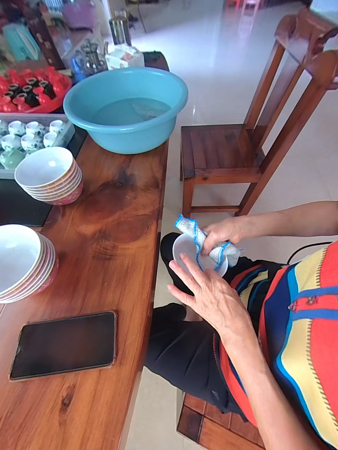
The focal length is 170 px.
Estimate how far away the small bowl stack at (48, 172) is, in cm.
38.5
